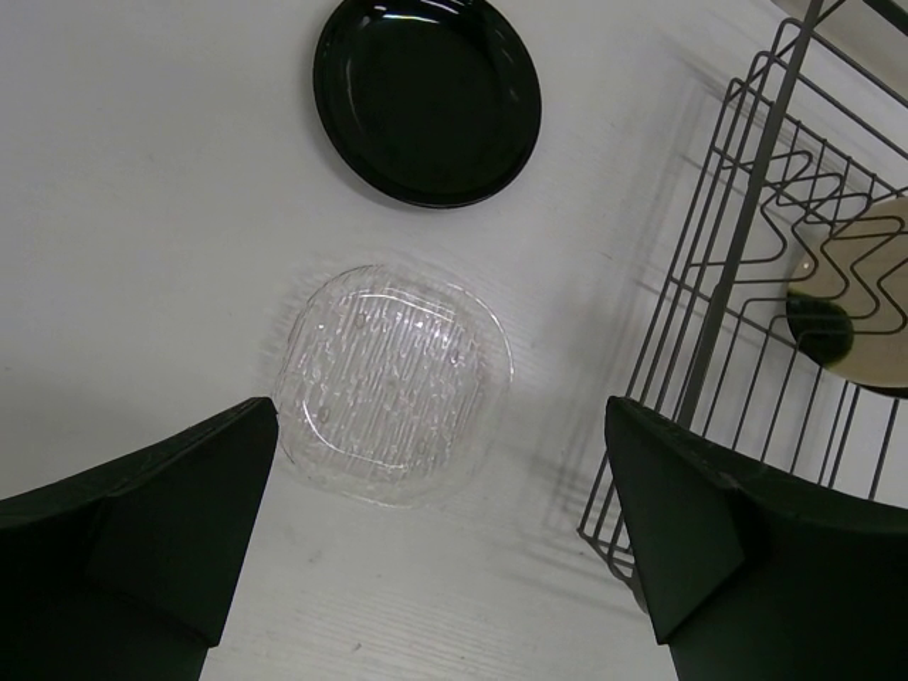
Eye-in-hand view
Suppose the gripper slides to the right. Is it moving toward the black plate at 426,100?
No
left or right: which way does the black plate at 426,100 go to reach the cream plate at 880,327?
Right
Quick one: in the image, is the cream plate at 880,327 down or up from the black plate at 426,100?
Down
